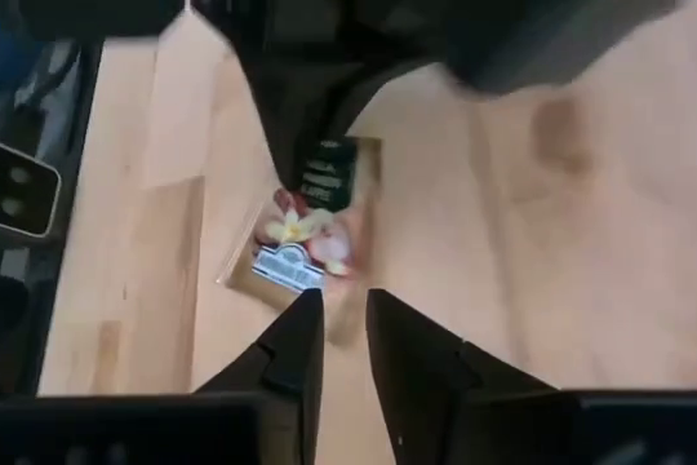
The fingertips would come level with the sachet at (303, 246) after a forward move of 6 cm.
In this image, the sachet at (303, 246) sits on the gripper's left.
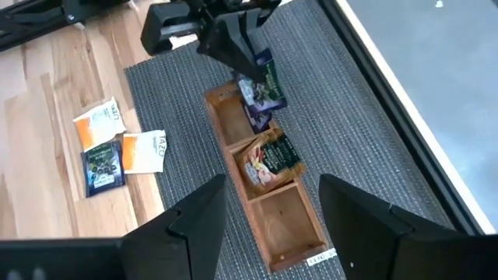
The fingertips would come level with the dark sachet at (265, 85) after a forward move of 20 cm.
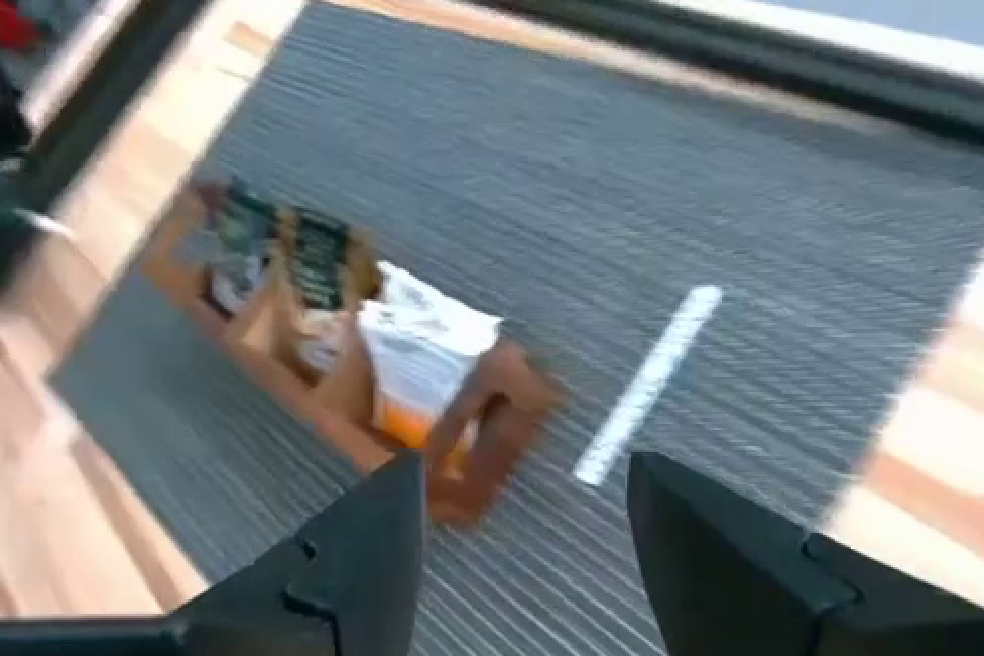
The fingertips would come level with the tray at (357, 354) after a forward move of 20 cm.
